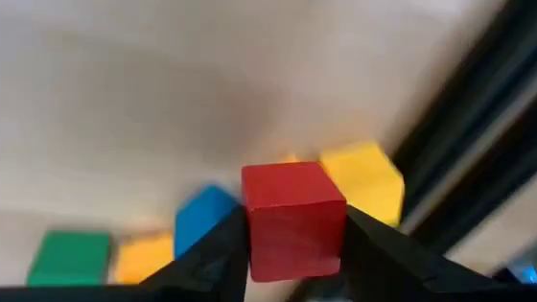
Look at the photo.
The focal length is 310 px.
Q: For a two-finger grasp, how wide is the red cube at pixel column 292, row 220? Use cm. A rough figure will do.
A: About 3 centimetres
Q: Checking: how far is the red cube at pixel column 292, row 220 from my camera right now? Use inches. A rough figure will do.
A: About 4 inches
